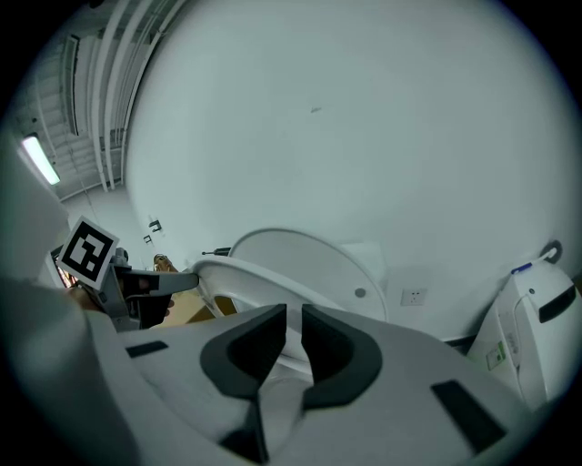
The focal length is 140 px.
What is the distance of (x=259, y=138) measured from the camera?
0.361 metres

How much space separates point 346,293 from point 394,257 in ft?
0.896

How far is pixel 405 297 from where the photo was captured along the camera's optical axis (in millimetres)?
368

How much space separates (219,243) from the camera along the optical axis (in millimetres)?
669

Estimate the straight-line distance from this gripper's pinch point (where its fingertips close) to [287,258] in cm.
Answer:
10.4

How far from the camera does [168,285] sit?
14.3 cm

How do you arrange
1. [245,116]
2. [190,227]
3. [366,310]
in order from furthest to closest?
[190,227]
[245,116]
[366,310]

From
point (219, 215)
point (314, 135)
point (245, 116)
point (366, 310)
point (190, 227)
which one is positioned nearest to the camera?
point (366, 310)

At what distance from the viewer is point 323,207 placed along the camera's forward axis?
375 millimetres

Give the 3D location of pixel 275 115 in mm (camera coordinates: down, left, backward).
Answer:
(-339, 47, -312)

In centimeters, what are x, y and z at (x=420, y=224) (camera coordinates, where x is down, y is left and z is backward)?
(-2.9, -33.0, -27.8)

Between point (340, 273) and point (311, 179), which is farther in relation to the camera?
point (311, 179)

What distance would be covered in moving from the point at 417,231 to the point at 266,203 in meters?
0.456

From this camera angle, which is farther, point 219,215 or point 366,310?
point 219,215

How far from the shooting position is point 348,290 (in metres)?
0.177

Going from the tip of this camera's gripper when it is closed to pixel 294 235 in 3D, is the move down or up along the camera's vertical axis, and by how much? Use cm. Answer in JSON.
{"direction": "up", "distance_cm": 5.4}

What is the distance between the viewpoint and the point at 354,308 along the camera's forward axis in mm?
181

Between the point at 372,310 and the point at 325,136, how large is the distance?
38.0cm

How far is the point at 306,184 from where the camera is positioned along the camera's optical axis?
0.367 meters

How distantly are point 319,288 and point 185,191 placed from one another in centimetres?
83.5

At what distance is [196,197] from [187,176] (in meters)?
0.127

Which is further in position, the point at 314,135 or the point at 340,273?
the point at 314,135

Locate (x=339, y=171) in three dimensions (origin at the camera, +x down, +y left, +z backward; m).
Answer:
(-0.162, -0.118, -0.318)

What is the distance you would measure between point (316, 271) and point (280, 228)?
0.080 meters

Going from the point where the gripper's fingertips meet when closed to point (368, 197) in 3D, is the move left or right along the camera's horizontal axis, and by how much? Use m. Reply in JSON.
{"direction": "right", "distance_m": 0.198}

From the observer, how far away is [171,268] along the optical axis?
0.581m

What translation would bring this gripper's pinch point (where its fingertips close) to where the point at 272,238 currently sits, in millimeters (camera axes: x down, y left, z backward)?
(-49, 25, -104)
